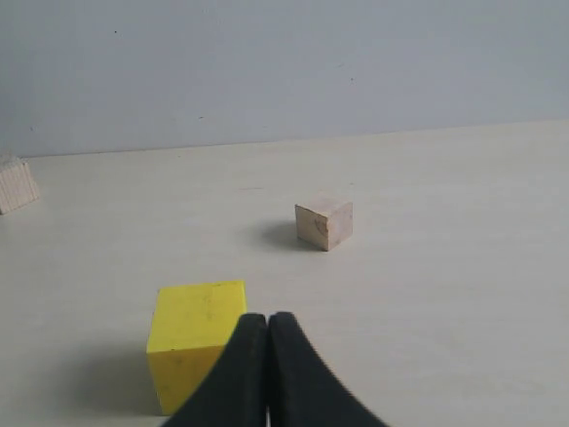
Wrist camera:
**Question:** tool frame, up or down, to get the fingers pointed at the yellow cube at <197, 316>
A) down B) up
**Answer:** A)

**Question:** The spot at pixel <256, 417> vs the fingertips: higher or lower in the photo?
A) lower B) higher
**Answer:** A)

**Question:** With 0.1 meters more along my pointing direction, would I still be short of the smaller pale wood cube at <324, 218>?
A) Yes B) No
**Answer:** A)

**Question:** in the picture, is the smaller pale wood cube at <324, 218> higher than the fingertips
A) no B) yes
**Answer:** B)

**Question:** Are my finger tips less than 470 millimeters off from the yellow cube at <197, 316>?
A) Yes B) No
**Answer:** A)

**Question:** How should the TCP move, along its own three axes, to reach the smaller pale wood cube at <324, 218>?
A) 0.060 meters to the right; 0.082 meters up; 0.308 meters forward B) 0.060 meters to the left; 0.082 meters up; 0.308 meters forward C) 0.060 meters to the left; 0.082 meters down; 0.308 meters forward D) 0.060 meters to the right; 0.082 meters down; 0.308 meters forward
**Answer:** D)

